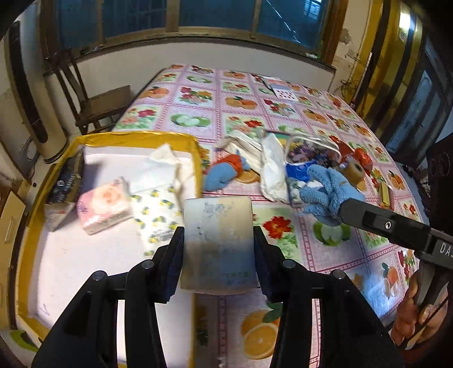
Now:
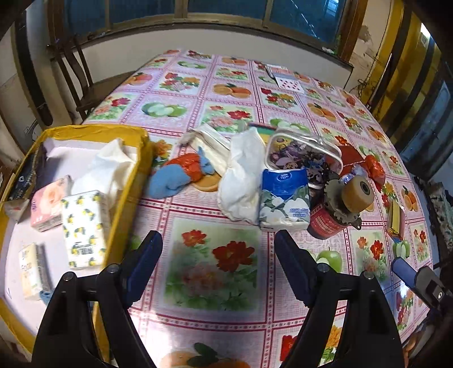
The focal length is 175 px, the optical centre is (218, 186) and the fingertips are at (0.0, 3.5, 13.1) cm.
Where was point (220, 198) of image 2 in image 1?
[264, 184]
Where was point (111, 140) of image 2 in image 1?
[159, 146]
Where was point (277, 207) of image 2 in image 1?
[302, 187]
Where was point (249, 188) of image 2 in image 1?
[280, 176]
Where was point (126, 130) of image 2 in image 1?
[173, 137]
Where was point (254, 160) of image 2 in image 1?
[278, 157]
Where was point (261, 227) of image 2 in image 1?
[292, 204]
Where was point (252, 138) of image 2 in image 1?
[273, 141]
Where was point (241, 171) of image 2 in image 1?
[275, 165]
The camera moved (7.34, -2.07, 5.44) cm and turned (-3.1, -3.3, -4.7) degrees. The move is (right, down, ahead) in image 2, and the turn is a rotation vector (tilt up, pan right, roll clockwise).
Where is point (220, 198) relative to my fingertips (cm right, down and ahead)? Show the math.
Same point in image 1: (264, 184)
Lens distortion: small
With the camera's turn undone = (264, 184) rotated by (3.1, 3.3, 4.7) degrees = (275, 179)
Shift in x = 275 − 220 = 55 px
Pixels from centre = 275 − 218 = 57 px
Depth = (focal length × move right − pixels from centre × move ahead) / shift = (175 × 7.34 − 57 × 5.44) / 55 = (1284.5 − 310.08) / 55 = 974.42 / 55 = 17.7 cm
Right of the camera = (x − centre x) × depth / focal length = (220 − 218) × 17.7 / 175 = 0.2 cm
Down from the camera = (y − centre y) × depth / focal length = (198 − 186) × 17.7 / 175 = 1.2 cm
Offset = (right, down, depth) − fingertips = (0.2, 1.2, 17.7) − (0.0, 3.5, 13.1) = (0.2, -2.3, 4.6) cm
If I closed now, would that point be between the fingertips? no
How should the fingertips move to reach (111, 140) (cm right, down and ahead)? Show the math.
Same point in image 1: (159, 146)
Lens distortion: too large to triangulate
Estimated depth ≈ 20.7 cm
Right of the camera ≈ -15.0 cm
Down from the camera ≈ -6.5 cm
Offset = (right, down, depth) − fingertips = (-15.0, -6.5, 20.7) − (0.0, 3.5, 13.1) = (-15.0, -10.0, 7.6) cm
If I closed now, would that point be between the fingertips? no
